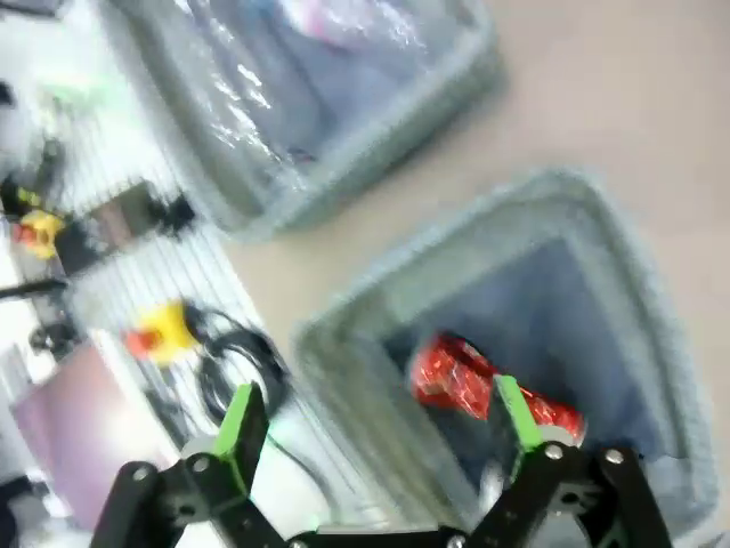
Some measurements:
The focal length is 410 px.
**How far is the spot at (155, 419) from where the picture was taken?**
Around 595 mm

**Work out whether the spot at (140, 292) or the spot at (366, 370) is the more distant one.**
The spot at (140, 292)

**Does the spot at (237, 180) appear closer to the camera than the spot at (222, 475) in this picture?**
Nope

**Estimate depth: the spot at (299, 153).**
Around 321 mm

**Where along the depth axis is the spot at (653, 453), counting from the camera?**
Around 255 mm

